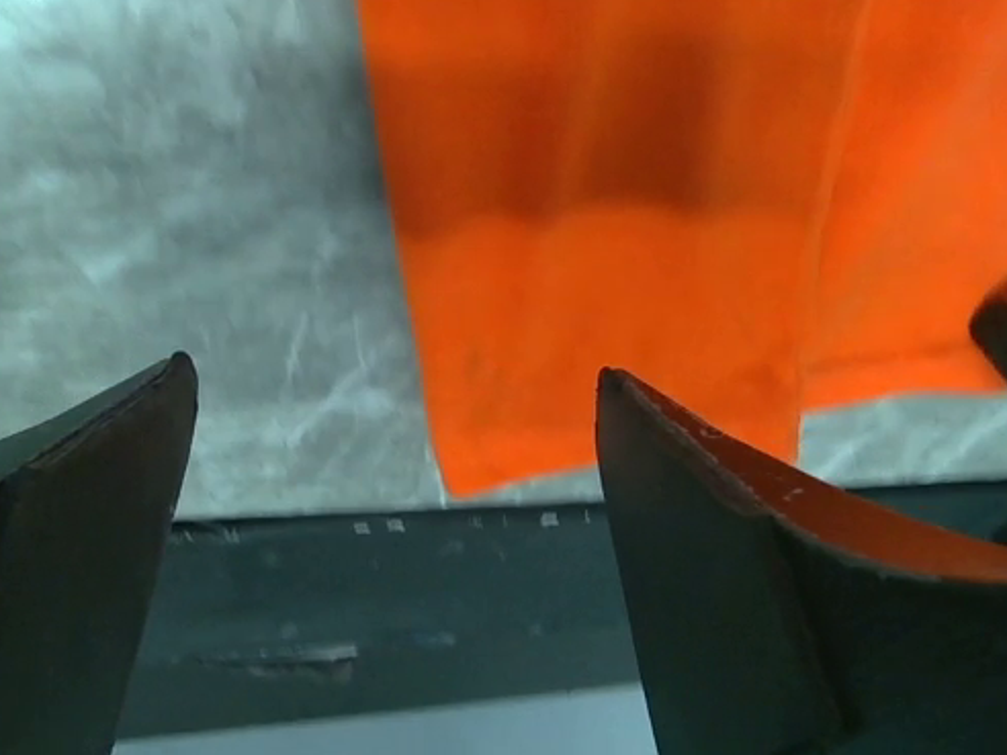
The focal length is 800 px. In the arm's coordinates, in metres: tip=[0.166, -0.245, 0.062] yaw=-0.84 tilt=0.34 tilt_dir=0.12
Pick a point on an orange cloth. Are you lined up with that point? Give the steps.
Orange cloth: pixel (725, 56)
Going straight down, the gripper lands at: (357, 233)
Gap right in the image ~ 0.080 m
Gap up in the image ~ 0.043 m
Image right, in the arm's axes = (cos(yaw), sin(yaw)) = (cos(-0.84), sin(-0.84)) = (0.667, -0.745)
Image up, in the arm's axes = (-sin(yaw), cos(yaw)) = (0.745, 0.667)
Move = gap right * image right + gap up * image up = 0.080 * (0.667, -0.745) + 0.043 * (0.745, 0.667) = (0.085, -0.031) m
New position = tip + move = (0.166, -0.245) + (0.085, -0.031) = (0.251, -0.276) m
Distance to move = sqrt(0.085**2 + (-0.031)**2) = 0.090 m
Lined up (within 0.02 m)? 0.090 >= 0.02, so no
